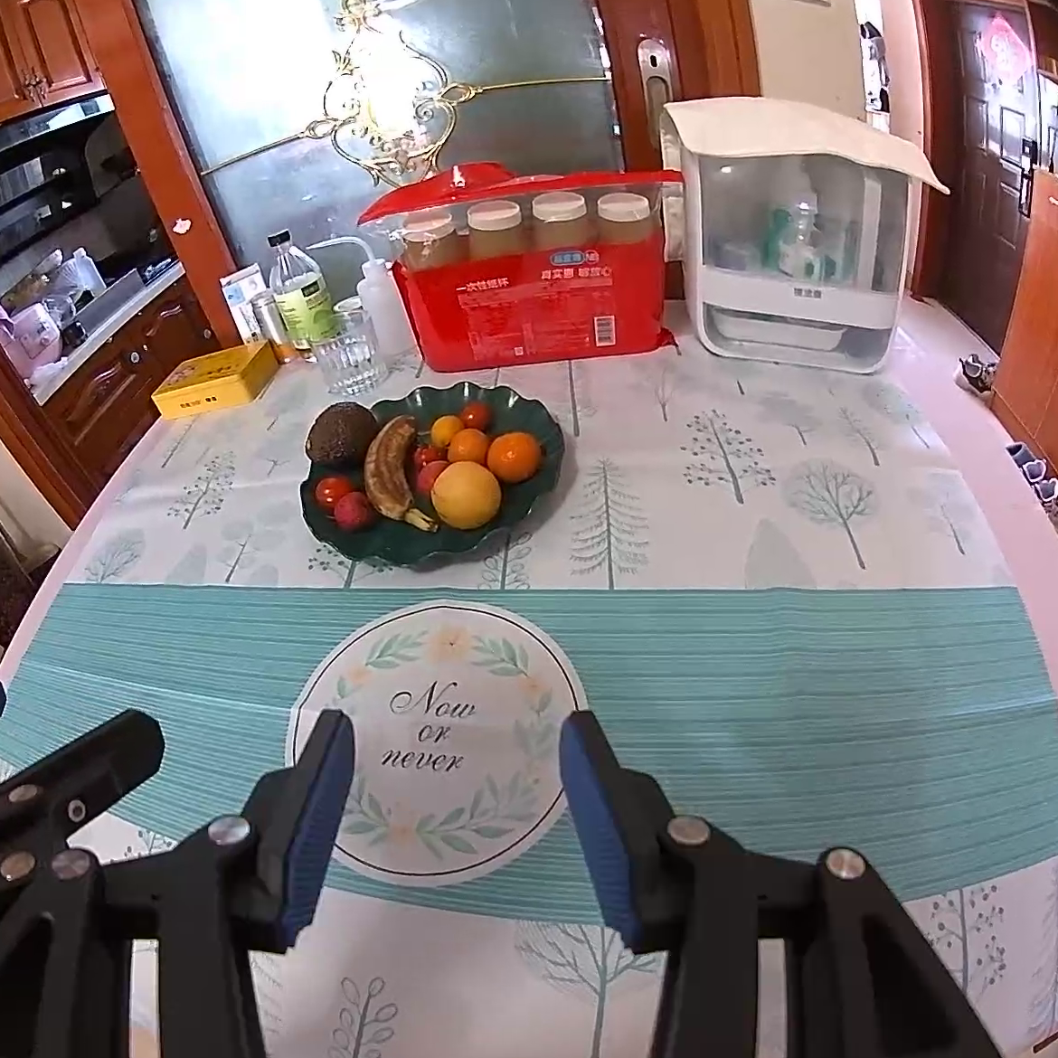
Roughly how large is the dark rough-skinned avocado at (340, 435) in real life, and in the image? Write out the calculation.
Physical size ≈ 6.6 cm
Endpoints: (325, 465), (358, 403)
Size in pixels = √((358 − 325)² + (465 − 403)²) = 70 px
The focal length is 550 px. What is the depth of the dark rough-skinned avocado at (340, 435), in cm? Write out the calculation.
Depth = focal length × physical size / size in pixels = 550 × 6.6 / 70 = 51.9 cm
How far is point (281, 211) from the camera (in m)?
0.668
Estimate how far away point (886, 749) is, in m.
0.261
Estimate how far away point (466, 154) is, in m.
0.577
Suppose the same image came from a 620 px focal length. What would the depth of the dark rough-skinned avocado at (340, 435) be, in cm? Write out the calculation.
Depth = focal length × physical size / size in pixels = 620 × 6.6 / 70 = 58.5 cm
